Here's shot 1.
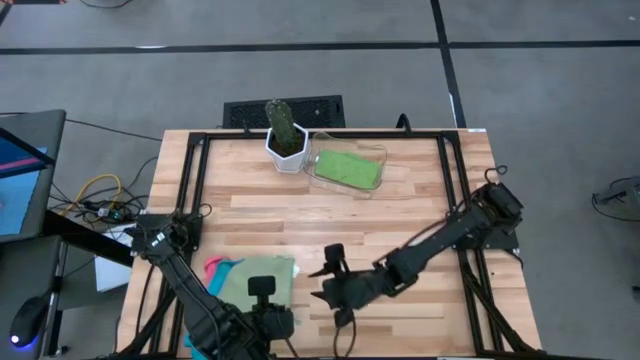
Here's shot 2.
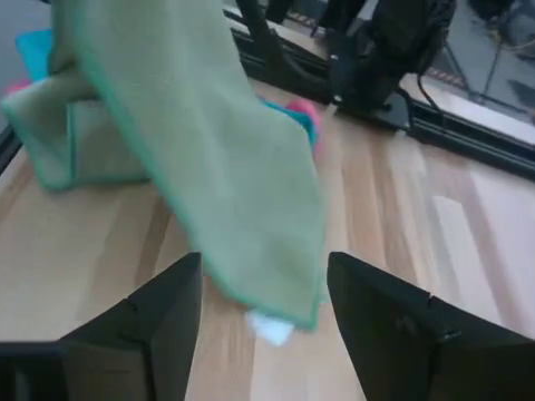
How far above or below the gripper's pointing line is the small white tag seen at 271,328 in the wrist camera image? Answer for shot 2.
down by 14.2 centimeters
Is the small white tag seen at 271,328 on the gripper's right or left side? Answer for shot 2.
right
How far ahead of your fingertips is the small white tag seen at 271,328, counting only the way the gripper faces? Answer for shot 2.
14.3 centimeters
